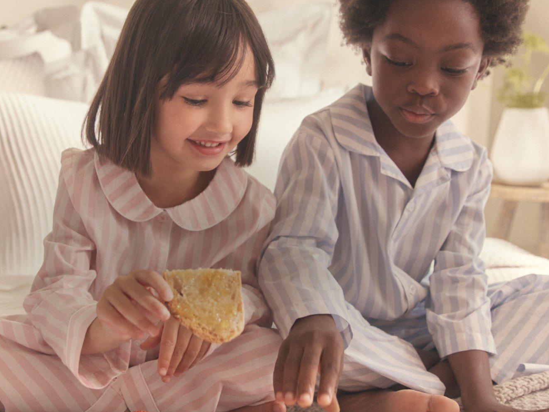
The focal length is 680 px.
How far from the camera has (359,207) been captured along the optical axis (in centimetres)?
124

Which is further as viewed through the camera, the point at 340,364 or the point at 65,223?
the point at 65,223

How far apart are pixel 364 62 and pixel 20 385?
2.71ft

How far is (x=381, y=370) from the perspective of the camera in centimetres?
105

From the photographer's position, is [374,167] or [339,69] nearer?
[374,167]

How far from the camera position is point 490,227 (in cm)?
304

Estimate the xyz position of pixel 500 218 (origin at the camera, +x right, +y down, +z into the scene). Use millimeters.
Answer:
(845, 48, 2583)

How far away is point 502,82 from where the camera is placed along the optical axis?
2.89m

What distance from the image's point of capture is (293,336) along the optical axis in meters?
0.93

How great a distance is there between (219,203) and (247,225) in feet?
0.19

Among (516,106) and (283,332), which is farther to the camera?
(516,106)

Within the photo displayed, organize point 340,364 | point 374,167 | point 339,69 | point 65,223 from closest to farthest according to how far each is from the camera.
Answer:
1. point 340,364
2. point 65,223
3. point 374,167
4. point 339,69

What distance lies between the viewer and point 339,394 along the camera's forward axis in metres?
1.13

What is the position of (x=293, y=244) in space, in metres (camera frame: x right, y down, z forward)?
(0.03, 0.06, 1.09)

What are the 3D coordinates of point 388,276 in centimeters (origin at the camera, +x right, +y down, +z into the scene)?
(20, 12, 122)

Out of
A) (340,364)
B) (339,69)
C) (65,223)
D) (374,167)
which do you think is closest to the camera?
(340,364)

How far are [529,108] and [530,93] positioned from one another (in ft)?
0.17

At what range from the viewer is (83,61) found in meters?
1.84

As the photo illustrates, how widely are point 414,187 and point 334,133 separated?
17 cm

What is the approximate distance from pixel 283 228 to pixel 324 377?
13.0 inches

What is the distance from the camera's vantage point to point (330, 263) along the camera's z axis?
4.08 feet

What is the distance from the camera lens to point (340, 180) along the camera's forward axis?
122cm

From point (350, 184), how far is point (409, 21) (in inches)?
11.4
